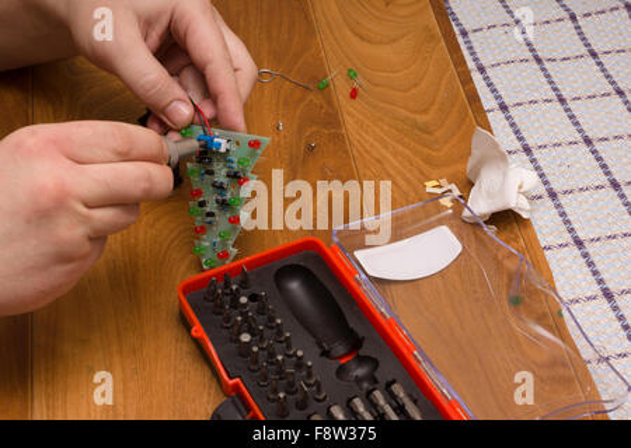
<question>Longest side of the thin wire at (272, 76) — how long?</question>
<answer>3.3 cm</answer>
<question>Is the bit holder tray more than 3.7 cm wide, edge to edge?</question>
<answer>yes</answer>
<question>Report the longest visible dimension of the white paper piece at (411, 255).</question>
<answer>5.4 cm</answer>
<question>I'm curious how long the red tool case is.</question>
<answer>22.5 cm</answer>
